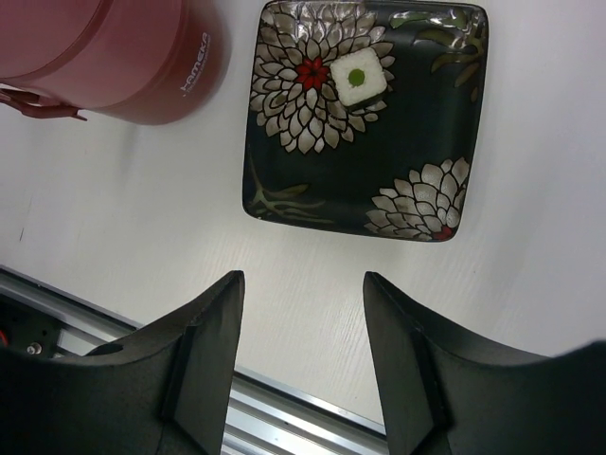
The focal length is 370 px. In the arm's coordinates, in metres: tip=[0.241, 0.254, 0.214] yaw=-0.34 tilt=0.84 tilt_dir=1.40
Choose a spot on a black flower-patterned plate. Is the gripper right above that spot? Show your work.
Black flower-patterned plate: at (380, 170)
Where the gripper would land: (347, 241)
Offset right in the picture: about 0.030 m
Offset up in the picture: about 0.064 m
Picture right, in the arm's axes = (cos(yaw), sin(yaw)) = (cos(-0.34), sin(-0.34)) = (0.943, -0.333)
Picture up, in the arm's axes = (-sin(yaw), cos(yaw)) = (0.333, 0.943)
Move = offset right * picture right + offset up * picture up = 0.030 * (0.943, -0.333) + 0.064 * (0.333, 0.943) = (0.050, 0.050) m
Target = tip + move = (0.241, 0.254) + (0.050, 0.050) = (0.291, 0.304) m
Distance to move = sqrt(0.050^2 + 0.050^2) = 0.071 m
Lined up (within 0.02 m)? 0.071 >= 0.02, so no
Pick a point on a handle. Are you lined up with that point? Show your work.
Handle: at (34, 106)
Where the gripper would land: (347, 241)
Offset right in the picture: about -0.203 m
Offset up in the picture: about 0.102 m
Picture right, in the arm's axes = (cos(yaw), sin(yaw)) = (cos(-0.34), sin(-0.34)) = (0.943, -0.333)
Picture up, in the arm's axes = (-sin(yaw), cos(yaw)) = (0.333, 0.943)
Move = offset right * picture right + offset up * picture up = -0.203 * (0.943, -0.333) + 0.102 * (0.333, 0.943) = (-0.157, 0.164) m
Target = tip + move = (0.241, 0.254) + (-0.157, 0.164) = (0.084, 0.418) m
Distance to move = sqrt((-0.157)^2 + 0.164^2) = 0.227 m
Lined up (within 0.02 m)? 0.227 >= 0.02, so no
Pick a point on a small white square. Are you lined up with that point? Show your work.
Small white square: at (358, 76)
Where the gripper would land: (347, 241)
Offset right in the picture: about 0.014 m
Offset up in the picture: about 0.138 m
Picture right, in the arm's axes = (cos(yaw), sin(yaw)) = (cos(-0.34), sin(-0.34)) = (0.943, -0.333)
Picture up, in the arm's axes = (-sin(yaw), cos(yaw)) = (0.333, 0.943)
Move = offset right * picture right + offset up * picture up = 0.014 * (0.943, -0.333) + 0.138 * (0.333, 0.943) = (0.059, 0.125) m
Target = tip + move = (0.241, 0.254) + (0.059, 0.125) = (0.300, 0.379) m
Distance to move = sqrt(0.059^2 + 0.125^2) = 0.138 m
Lined up (within 0.02 m)? 0.138 >= 0.02, so no
